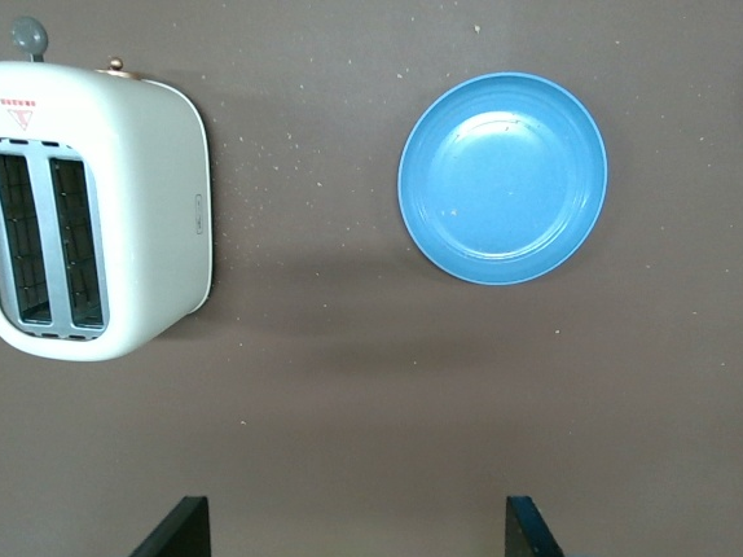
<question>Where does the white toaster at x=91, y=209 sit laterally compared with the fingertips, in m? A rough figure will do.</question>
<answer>0.21 meters to the left to line up with the white toaster at x=91, y=209.</answer>
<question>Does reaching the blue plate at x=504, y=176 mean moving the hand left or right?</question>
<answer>Confirmed: right.</answer>
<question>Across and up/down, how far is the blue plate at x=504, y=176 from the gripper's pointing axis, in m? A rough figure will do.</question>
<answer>The sideways and vertical offset from the gripper's axis to the blue plate at x=504, y=176 is 0.12 meters to the right and 0.17 meters up.</answer>
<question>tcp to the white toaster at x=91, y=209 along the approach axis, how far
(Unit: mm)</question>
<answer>About 209 millimeters.</answer>
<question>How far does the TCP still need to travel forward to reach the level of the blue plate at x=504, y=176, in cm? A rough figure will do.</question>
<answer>Around 34 centimeters to go.</answer>
